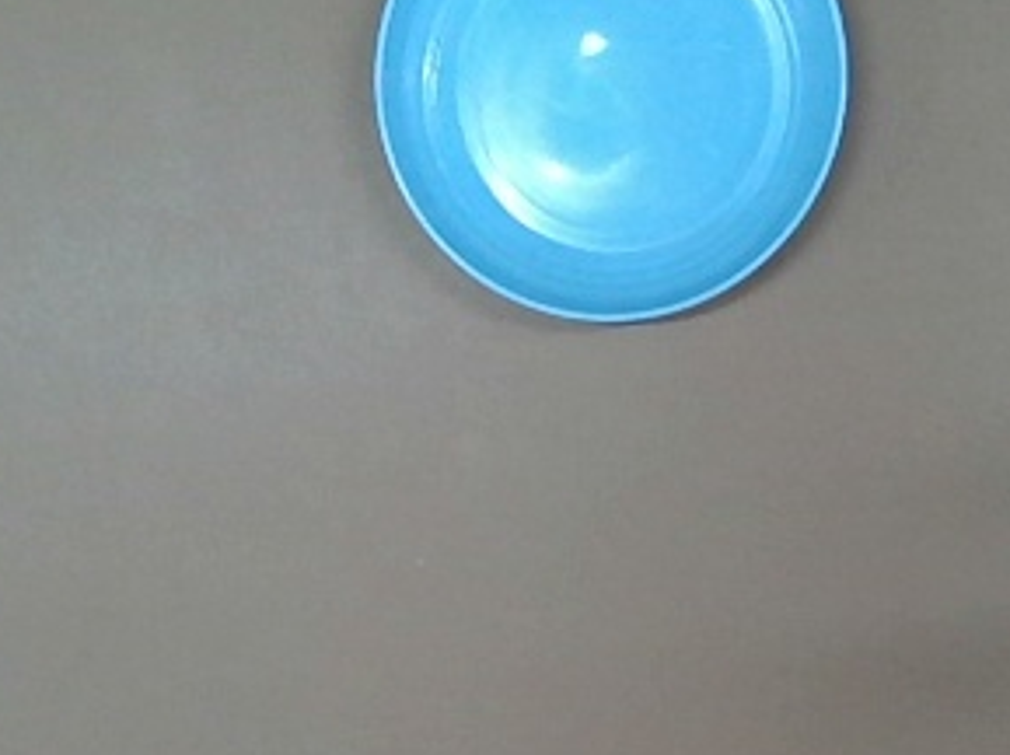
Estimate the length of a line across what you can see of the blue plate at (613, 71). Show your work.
Actual size ≈ 20.0 cm
Edge pixels: (375, 76), (847, 76)
Size in pixels = 847 - 375 = 472 px
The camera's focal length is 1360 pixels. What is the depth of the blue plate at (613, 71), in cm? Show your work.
Distance = focal length × actual size / size in pixels = 1360 × 20.0 / 472 = 57.6 cm
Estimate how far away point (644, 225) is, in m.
0.594
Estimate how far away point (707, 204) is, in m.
0.591
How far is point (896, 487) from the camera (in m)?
0.616
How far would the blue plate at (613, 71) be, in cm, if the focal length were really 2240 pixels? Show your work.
Distance = focal length × actual size / size in pixels = 2240 × 20.0 / 472 = 94.9 cm
